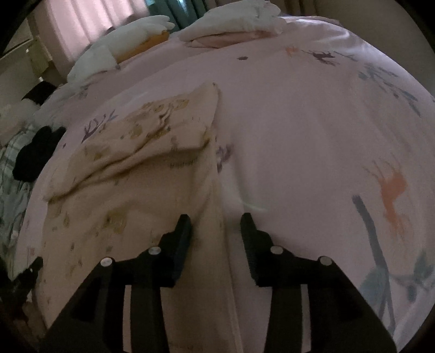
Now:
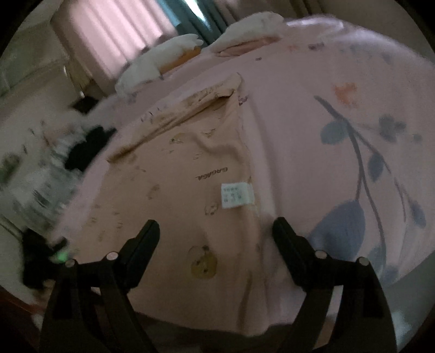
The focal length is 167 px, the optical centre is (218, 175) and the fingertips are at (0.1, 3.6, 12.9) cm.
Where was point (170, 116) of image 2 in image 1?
[107, 154]
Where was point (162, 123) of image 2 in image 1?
[97, 165]
